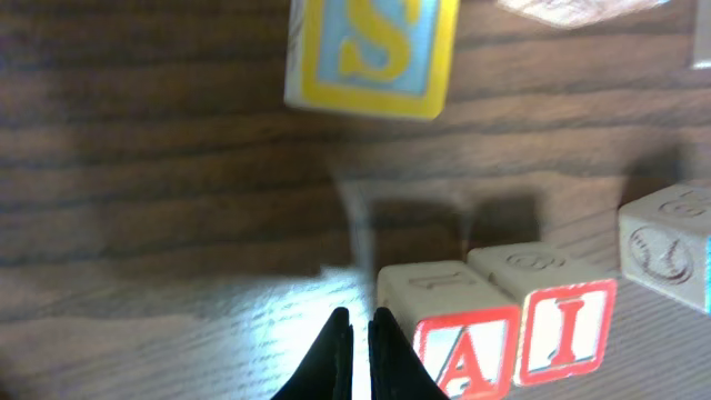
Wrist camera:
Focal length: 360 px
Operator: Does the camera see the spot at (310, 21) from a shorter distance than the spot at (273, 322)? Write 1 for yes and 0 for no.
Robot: 1
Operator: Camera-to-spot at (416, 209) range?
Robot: About 11.2 cm.
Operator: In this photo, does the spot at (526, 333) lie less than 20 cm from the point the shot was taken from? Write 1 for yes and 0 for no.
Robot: 1
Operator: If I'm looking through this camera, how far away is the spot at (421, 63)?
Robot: About 7.1 cm.
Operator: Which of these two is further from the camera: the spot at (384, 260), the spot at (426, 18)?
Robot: The spot at (384, 260).
